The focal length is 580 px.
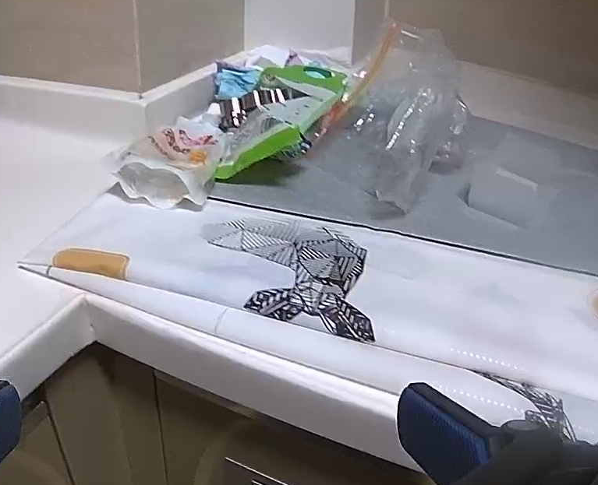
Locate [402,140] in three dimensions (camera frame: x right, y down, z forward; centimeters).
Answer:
(8.9, -8.7, 48.9)

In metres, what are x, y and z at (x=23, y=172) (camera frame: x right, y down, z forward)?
(-0.277, -0.073, 0.543)

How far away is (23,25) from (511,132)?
0.60 meters

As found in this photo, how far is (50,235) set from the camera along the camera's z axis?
441 mm

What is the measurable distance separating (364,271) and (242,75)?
326 millimetres

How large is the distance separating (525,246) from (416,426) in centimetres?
37.0

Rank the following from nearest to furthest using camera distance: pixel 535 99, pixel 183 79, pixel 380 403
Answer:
pixel 380 403 < pixel 183 79 < pixel 535 99

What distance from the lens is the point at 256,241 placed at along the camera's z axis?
43.4cm

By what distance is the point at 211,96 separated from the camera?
0.66 m

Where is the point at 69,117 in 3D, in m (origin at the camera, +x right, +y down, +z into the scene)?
(-0.256, -0.145, 0.614)

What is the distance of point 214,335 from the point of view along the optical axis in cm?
35.7

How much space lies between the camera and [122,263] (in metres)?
0.40

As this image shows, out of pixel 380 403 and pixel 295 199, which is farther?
pixel 295 199

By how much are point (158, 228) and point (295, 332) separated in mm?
157

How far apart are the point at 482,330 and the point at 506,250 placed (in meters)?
0.12

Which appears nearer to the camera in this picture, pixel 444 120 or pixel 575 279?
pixel 575 279

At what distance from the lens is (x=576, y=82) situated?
2.472 ft

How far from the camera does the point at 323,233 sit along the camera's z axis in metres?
0.46

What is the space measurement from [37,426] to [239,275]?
166 mm

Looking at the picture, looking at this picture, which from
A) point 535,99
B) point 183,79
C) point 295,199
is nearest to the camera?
point 295,199

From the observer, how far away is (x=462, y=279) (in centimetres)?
41.3

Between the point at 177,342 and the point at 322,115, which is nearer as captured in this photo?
the point at 177,342

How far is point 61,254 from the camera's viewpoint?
0.40 m
